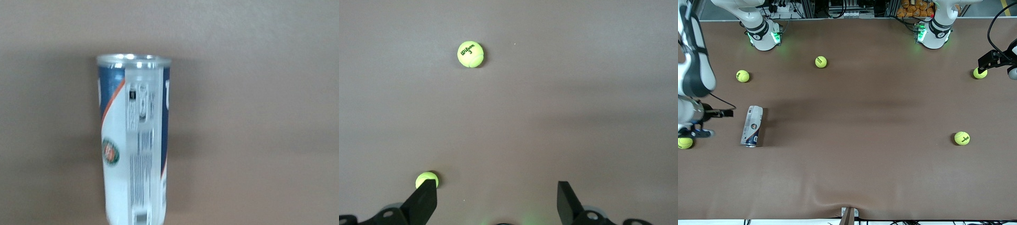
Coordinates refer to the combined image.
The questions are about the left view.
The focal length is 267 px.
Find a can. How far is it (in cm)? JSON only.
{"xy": [134, 148], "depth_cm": 26.6}
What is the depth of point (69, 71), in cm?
30.3
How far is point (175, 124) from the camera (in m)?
0.332
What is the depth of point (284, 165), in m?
0.359
